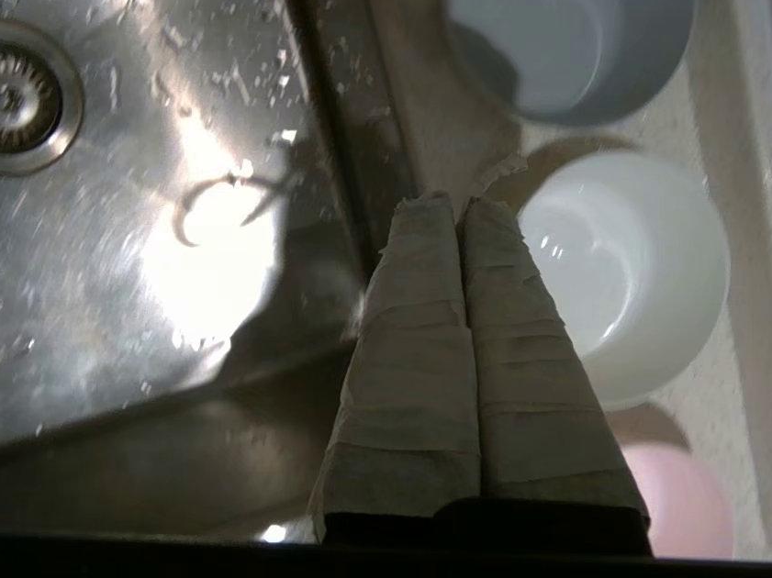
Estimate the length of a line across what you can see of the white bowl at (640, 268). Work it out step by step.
Physical size: about 11.9 cm
Endpoints: (588, 155), (686, 367)
Size in the image = sqrt((686 - 588)^2 + (367 - 155)^2) = 234 px
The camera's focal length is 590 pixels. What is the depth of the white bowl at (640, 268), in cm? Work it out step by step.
Distance = focal length * physical size / size in the image = 590 * 11.9 / 234 = 30.0 cm
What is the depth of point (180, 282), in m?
0.486
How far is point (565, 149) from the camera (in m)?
0.309
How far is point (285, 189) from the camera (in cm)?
49.7
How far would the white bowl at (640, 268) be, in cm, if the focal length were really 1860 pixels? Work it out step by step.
Distance = focal length * physical size / size in the image = 1860 * 11.9 / 234 = 94.6 cm
